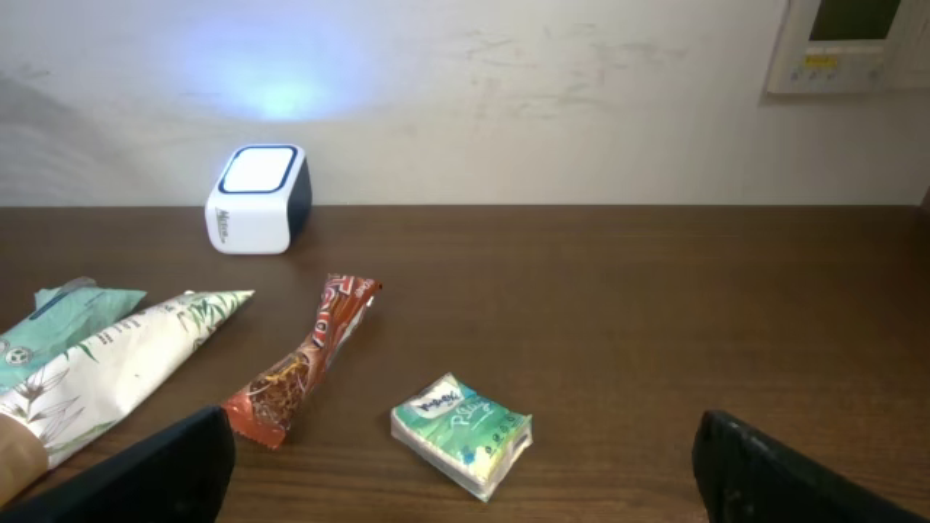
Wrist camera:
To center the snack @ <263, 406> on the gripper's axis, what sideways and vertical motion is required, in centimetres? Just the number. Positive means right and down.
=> [-12.9, 14.2]
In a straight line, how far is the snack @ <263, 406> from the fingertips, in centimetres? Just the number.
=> 25.3
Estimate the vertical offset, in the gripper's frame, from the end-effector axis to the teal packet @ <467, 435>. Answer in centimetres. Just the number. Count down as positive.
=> 13.2
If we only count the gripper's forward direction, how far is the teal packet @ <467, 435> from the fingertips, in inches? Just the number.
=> 5.2
